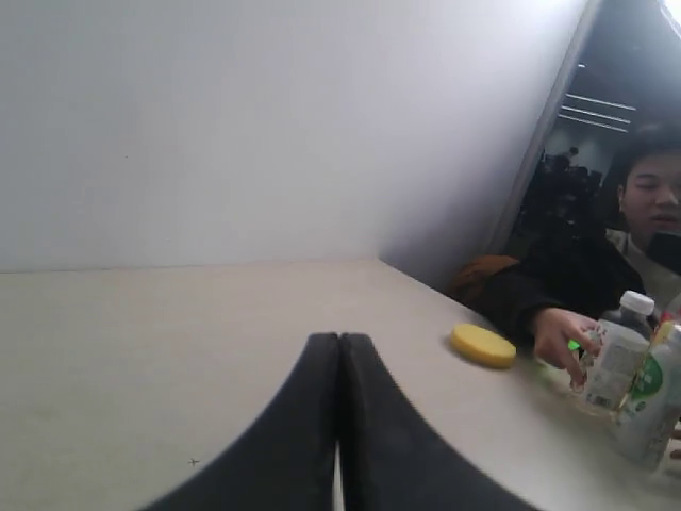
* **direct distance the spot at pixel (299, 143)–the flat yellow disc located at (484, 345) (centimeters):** 44.8
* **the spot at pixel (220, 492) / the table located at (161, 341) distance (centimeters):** 58.4
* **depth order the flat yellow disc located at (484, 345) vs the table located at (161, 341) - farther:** flat yellow disc
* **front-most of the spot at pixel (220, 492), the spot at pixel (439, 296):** spot at pixel (220, 492)
